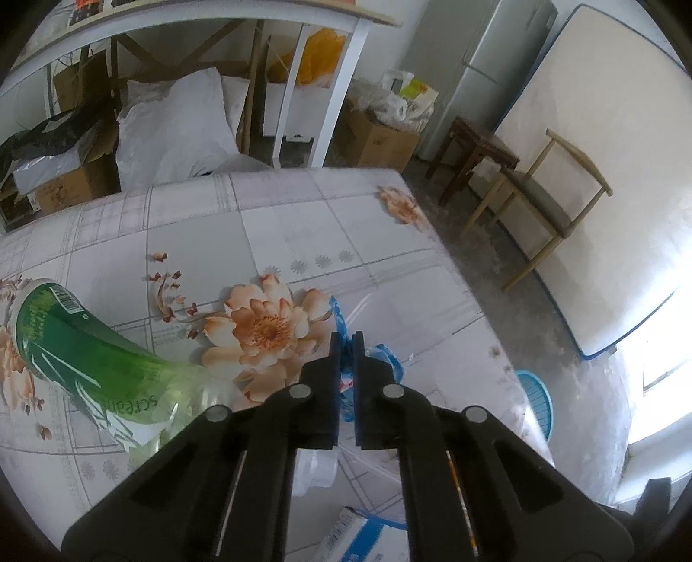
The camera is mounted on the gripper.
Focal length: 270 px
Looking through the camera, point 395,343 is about 215 mm away.
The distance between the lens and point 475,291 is 1015 mm.
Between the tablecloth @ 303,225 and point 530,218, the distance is 1497 mm.
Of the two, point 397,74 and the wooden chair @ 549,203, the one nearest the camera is the wooden chair @ 549,203.
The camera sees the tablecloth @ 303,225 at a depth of 265 mm.
